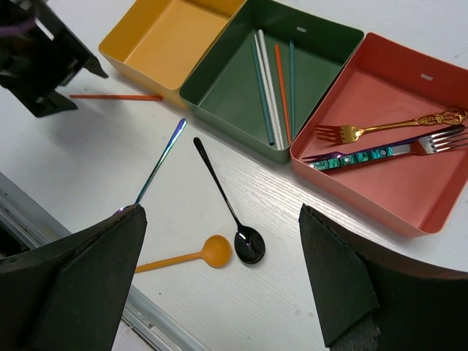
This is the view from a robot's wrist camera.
**Question:** Which way is the orange spoon near <215, 252> from the gripper, left or right?
**Answer:** Left

**Question:** How far from the camera would you say the red square tray near <389, 83> is?
**Answer:** 41.0 cm

**Question:** Tell me if the black spoon near <249, 244> is further right than the fingers.
**Answer:** Yes

